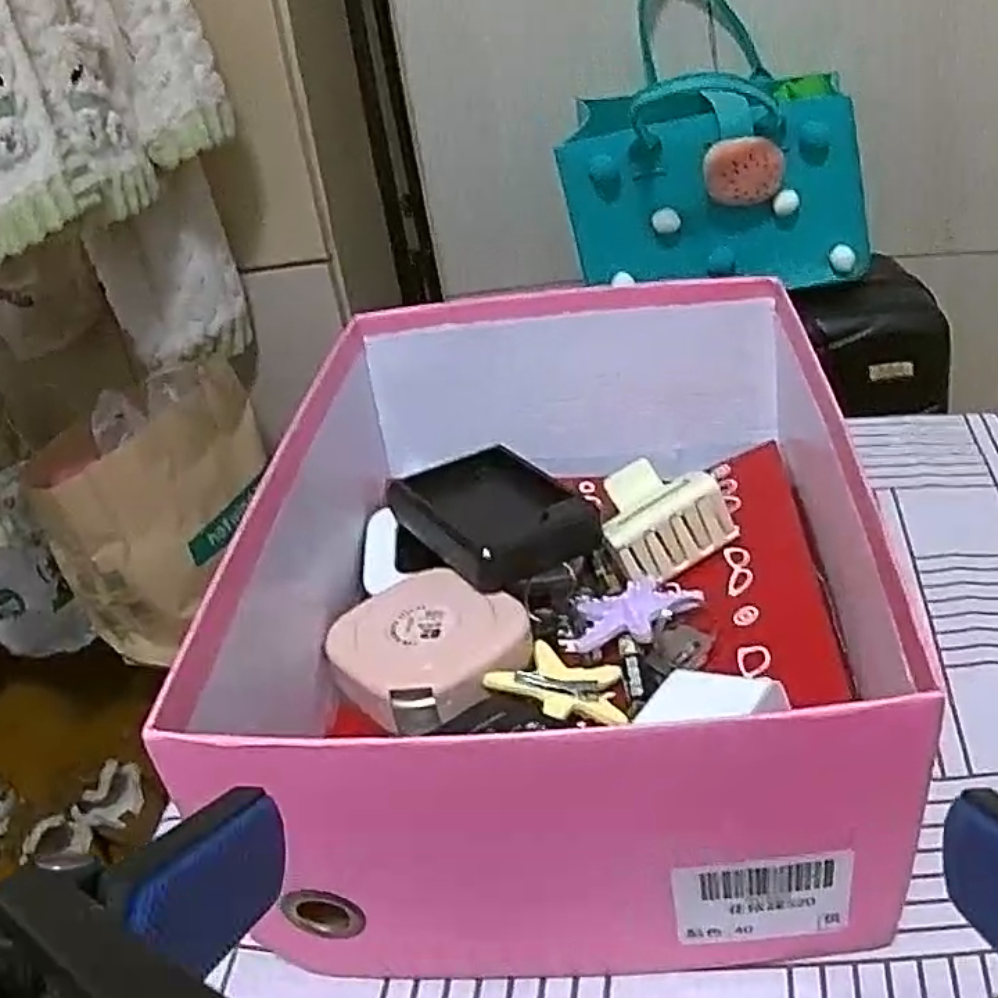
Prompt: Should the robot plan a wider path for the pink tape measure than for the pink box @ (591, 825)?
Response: No.

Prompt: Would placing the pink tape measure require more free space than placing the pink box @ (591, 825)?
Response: No.

